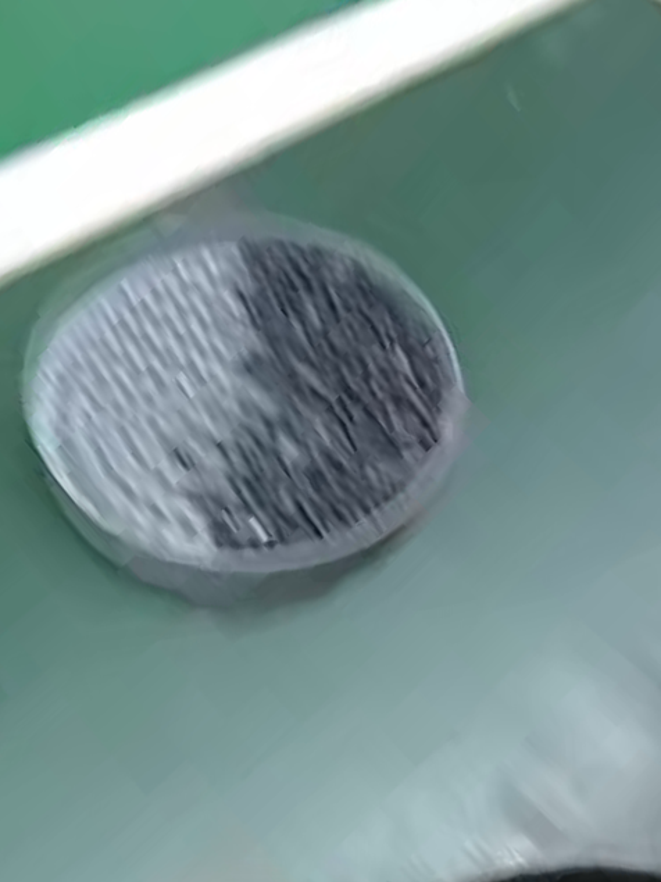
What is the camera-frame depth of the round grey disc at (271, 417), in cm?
27.6
